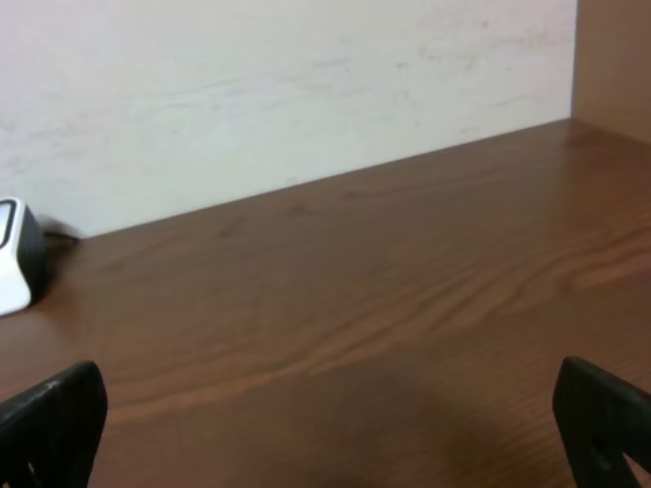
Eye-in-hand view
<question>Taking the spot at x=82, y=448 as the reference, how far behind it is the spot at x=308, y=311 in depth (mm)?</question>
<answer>Approximately 283 millimeters.</answer>
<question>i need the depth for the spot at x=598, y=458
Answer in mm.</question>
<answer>Approximately 83 millimeters.</answer>
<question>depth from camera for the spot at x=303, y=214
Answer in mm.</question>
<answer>Approximately 521 millimeters.</answer>
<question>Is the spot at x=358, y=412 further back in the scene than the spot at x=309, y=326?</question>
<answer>No.</answer>
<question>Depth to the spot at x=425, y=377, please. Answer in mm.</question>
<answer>Approximately 288 millimeters.</answer>
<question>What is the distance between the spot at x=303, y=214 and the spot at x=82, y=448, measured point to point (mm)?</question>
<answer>Approximately 445 millimeters.</answer>
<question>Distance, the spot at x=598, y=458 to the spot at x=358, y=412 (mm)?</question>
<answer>Approximately 203 millimeters.</answer>
